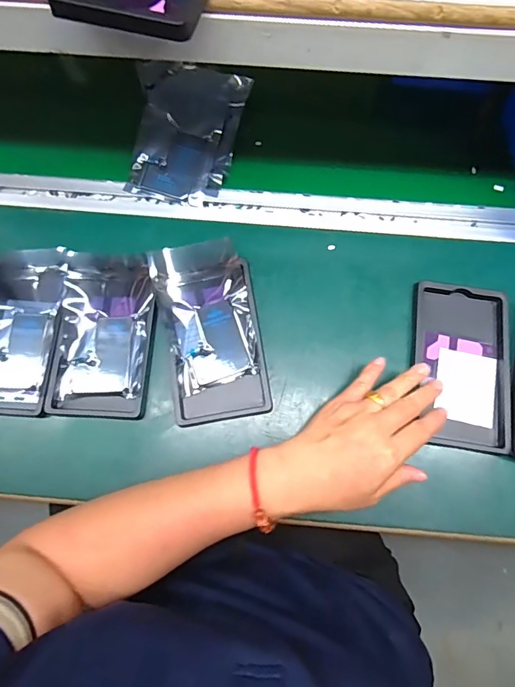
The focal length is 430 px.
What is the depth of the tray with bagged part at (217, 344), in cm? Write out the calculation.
Opposite edges: (195, 244), (226, 420)
Physical size ≈ 17.8 cm
Size in pixels = sqrt((226 - 195)^2 + (420 - 244)^2) = 179 px
Depth = focal length * physical size / size in pixels = 430 * 17.8 / 179 = 42.8 cm
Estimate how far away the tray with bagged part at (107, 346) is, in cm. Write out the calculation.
Opposite edges: (112, 257), (94, 416)
Physical size ≈ 15.9 cm
Size in pixels = sqrt((112 - 94)^2 + (416 - 257)^2) = 160 px
Depth = focal length * physical size / size in pixels = 430 * 15.9 / 160 = 42.7 cm
